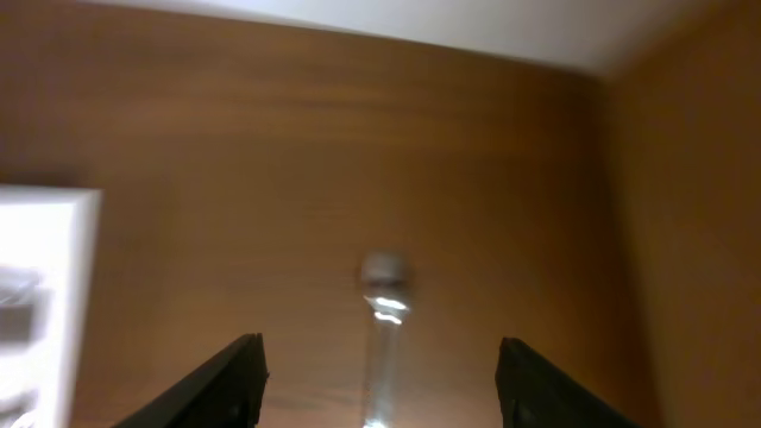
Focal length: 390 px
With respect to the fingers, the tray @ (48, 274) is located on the left.
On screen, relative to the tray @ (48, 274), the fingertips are lower.
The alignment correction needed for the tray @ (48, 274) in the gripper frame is 252 mm to the left and 92 mm down.
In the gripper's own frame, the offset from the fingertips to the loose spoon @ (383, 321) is 5 mm to the right, 197 mm down and 245 mm forward.
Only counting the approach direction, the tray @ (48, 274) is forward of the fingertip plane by 172 mm.
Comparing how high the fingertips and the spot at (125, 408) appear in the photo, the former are higher.
